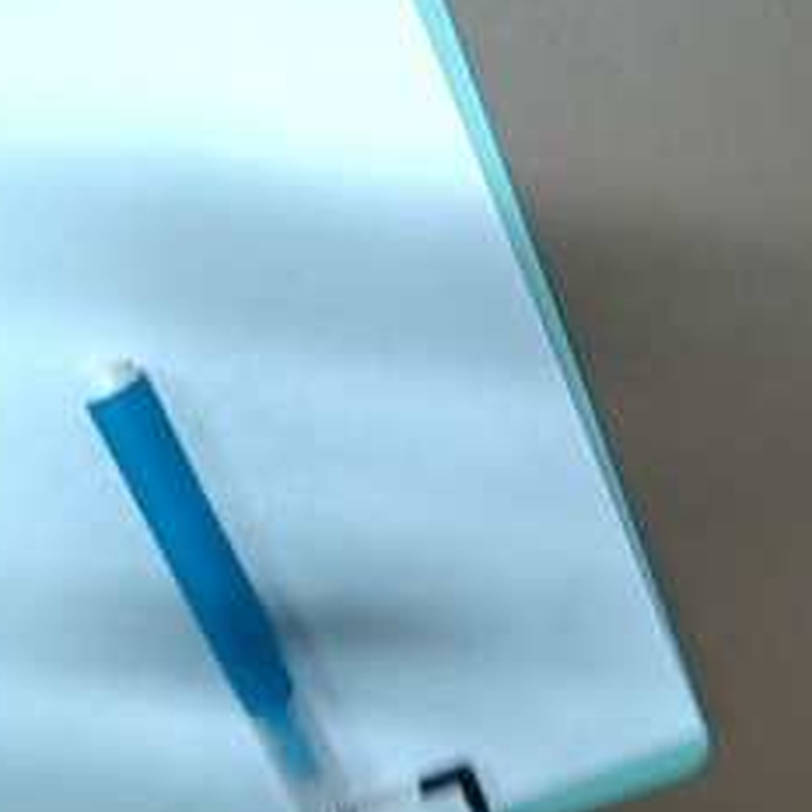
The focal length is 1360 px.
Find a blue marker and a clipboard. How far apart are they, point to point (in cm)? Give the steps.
Blue marker: at (127, 414), depth ≈ 33.1 cm
Clipboard: at (12, 57), depth ≈ 31.8 cm
Offset across the image ≈ 8.7 cm
Depth offset = 33.1 - 31.8 = 1.3 cm
Distance = √(offset across the image² + depth offset²) = √(8.7² + 1.3²) = 8.8 cm
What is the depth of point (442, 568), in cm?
35.7
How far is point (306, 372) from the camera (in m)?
0.34
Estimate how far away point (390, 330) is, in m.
0.34
